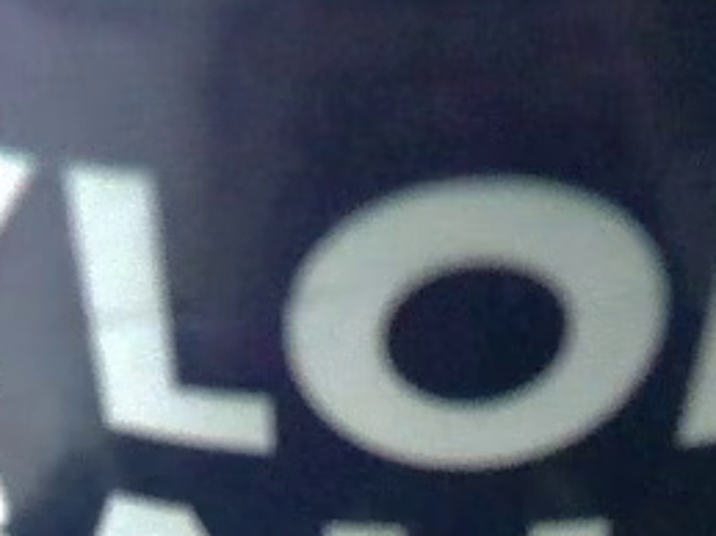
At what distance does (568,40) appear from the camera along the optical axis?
3.6 cm

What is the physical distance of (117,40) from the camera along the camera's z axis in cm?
3.6

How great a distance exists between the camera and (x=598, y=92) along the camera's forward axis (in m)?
0.037

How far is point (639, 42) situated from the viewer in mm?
36
